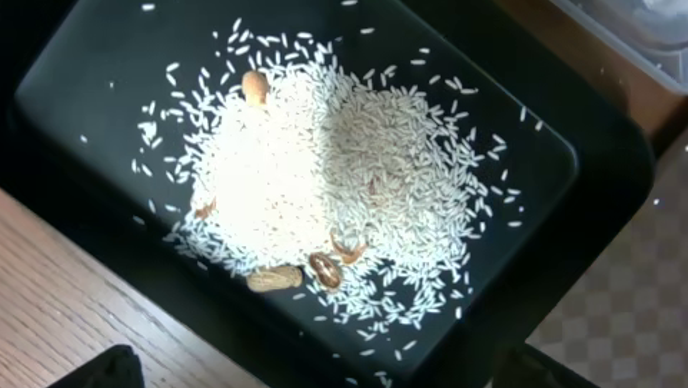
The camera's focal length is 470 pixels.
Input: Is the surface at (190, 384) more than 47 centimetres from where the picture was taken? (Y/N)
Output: N
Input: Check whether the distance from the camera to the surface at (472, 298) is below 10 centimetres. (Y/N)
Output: N
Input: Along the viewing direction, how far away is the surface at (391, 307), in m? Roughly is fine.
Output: 0.24 metres
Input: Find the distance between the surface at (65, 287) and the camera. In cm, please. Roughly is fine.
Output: 23 centimetres
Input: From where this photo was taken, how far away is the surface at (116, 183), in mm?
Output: 226 millimetres
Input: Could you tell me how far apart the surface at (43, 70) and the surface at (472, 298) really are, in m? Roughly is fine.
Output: 0.24 metres
